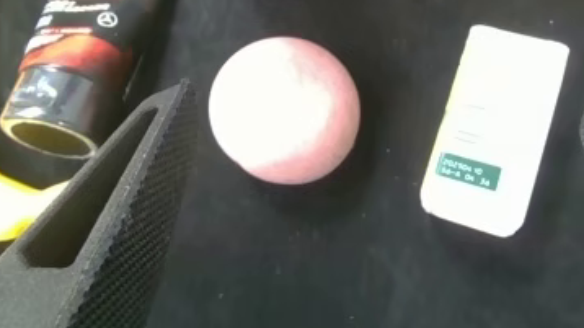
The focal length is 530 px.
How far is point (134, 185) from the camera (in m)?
0.092
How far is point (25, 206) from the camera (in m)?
0.257
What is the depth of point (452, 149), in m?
0.211
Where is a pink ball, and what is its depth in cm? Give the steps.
Location: (283, 97)
Opposite edges: (232, 56), (338, 162)
Apparent span = √((338 − 232)² + (162 − 56)²) = 150 px
Real span ≈ 6.7 cm
Depth = focal length × real span ÷ apparent span = 530 × 6.7 ÷ 150 = 23.7 cm
